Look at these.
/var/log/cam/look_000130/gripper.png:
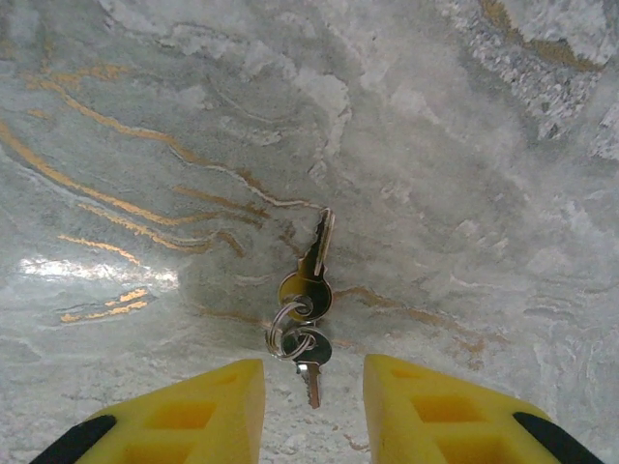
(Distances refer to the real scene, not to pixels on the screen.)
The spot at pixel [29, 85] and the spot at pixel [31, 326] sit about 6 cm from each other.
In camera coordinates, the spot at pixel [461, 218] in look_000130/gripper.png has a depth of 10 cm.
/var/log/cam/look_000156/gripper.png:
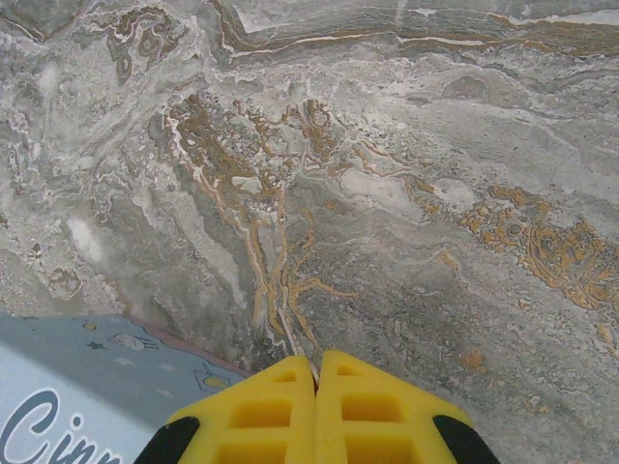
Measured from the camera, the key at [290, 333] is 16 cm away.
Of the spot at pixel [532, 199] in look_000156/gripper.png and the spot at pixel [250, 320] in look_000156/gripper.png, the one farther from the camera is the spot at pixel [250, 320] in look_000156/gripper.png.
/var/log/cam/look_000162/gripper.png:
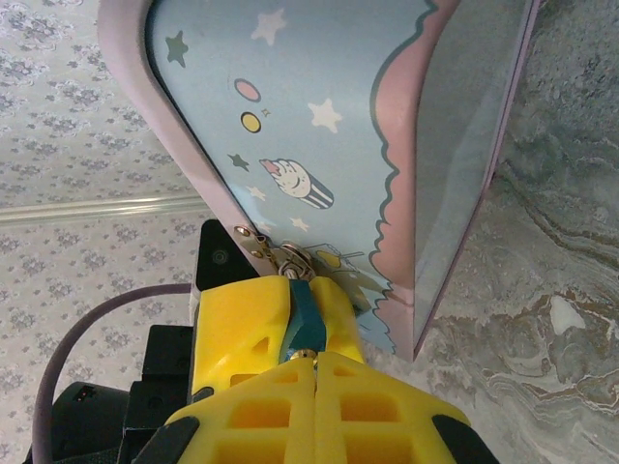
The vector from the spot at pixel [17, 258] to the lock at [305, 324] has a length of 93 cm.
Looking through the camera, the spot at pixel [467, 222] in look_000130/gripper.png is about 10 cm away.
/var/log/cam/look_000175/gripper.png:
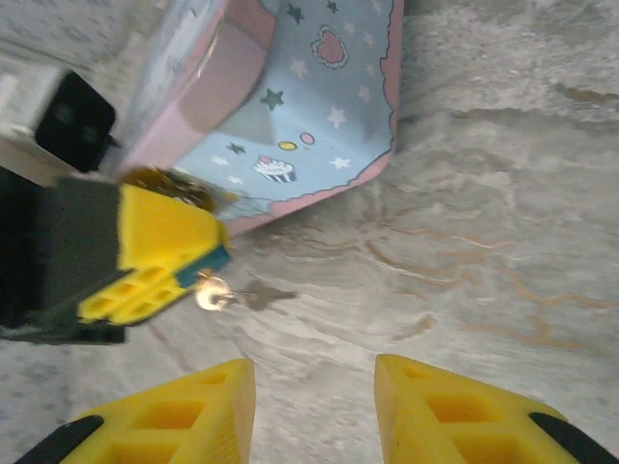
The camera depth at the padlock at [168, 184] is 17 cm.
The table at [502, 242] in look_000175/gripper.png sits 15 cm from the camera.
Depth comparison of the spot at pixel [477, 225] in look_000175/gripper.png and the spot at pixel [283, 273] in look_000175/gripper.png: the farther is the spot at pixel [283, 273] in look_000175/gripper.png.
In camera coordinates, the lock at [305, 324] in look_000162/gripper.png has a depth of 10 cm.
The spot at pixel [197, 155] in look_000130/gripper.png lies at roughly 8 cm from the camera.
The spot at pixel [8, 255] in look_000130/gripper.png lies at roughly 8 cm from the camera.
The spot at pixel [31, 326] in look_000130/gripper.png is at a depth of 9 cm.
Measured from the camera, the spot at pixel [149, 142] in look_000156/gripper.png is 20 cm away.
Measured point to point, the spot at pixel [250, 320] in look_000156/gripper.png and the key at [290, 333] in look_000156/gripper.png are 2 cm apart.
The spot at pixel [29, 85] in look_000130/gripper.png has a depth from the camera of 7 cm.
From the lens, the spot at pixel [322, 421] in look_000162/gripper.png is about 6 cm away.
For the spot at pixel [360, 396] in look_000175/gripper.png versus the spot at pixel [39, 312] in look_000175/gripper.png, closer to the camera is the spot at pixel [39, 312] in look_000175/gripper.png.
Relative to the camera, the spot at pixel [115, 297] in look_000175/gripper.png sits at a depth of 14 cm.
